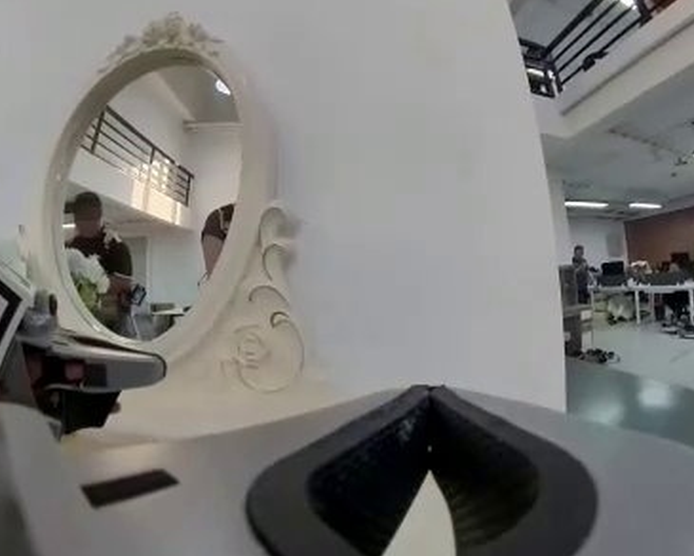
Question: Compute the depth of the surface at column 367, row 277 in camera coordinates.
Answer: 53.3 centimeters.

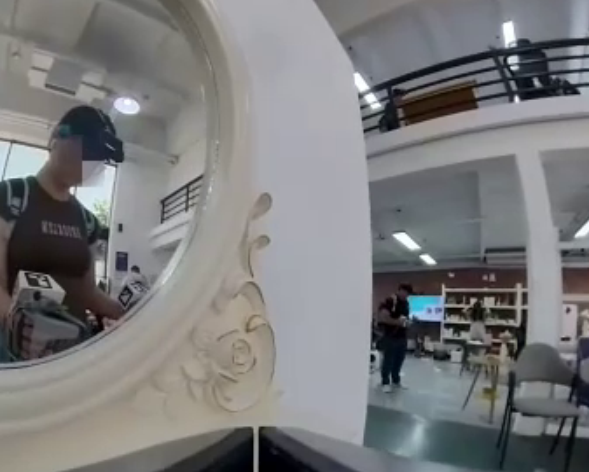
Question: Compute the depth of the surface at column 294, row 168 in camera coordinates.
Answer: 55.1 centimeters.

